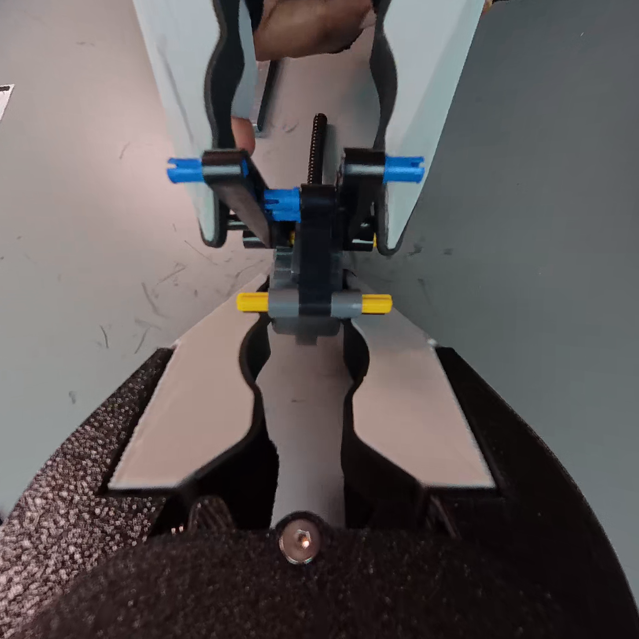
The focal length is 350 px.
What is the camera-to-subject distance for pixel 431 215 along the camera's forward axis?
0.17m

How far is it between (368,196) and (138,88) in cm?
24.9

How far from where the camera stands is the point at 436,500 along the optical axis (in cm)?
6.3

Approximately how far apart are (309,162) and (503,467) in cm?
17.5

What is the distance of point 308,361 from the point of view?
0.548 feet

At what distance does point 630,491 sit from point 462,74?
0.662ft

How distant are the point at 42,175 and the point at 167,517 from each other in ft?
0.91

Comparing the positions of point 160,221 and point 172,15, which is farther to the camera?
point 160,221

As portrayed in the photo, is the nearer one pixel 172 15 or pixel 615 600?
pixel 615 600

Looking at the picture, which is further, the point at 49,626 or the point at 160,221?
the point at 160,221

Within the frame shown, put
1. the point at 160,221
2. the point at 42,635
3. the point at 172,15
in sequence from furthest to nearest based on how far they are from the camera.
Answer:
the point at 160,221
the point at 172,15
the point at 42,635

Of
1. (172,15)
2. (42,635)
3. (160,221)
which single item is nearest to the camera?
(42,635)

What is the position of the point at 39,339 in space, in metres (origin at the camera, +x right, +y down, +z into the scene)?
(-0.163, 0.011, 0.204)

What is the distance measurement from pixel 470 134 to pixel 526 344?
0.11 metres

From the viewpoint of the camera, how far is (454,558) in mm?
51

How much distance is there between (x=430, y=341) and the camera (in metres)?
0.10

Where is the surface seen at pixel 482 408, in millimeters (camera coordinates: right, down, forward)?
(36, 20, 79)

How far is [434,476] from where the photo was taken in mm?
65

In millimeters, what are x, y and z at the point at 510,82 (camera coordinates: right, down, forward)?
(97, -120, 179)

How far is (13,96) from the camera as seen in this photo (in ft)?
0.88

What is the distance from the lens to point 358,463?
0.07 meters

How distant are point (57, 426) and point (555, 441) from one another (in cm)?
23.5

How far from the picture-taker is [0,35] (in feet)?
0.96
